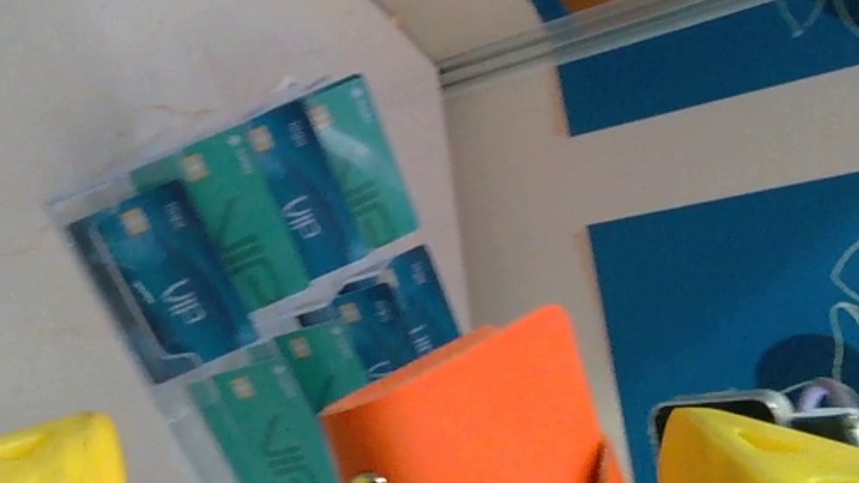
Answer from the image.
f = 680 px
**Question:** What's the approach-axis offset to the card holder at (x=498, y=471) from the fingertips?
A: 101 millimeters
B: 26 millimeters
C: 52 millimeters
**Answer:** B

**Question:** What's the remaining forward stroke to the credit cards?
A: 208 millimeters
B: 714 millimeters
C: 386 millimeters
D: 113 millimeters
**Answer:** A

**Question:** Tell me how to nudge the arm so it's aiming right at the card holder.
A: left by 22 millimeters and up by 34 millimeters
B: left by 22 millimeters and down by 34 millimeters
C: right by 22 millimeters and down by 34 millimeters
D: right by 22 millimeters and up by 34 millimeters
**Answer:** C

**Question:** left or right to line up w/ the credit cards?
A: left
B: right
**Answer:** A

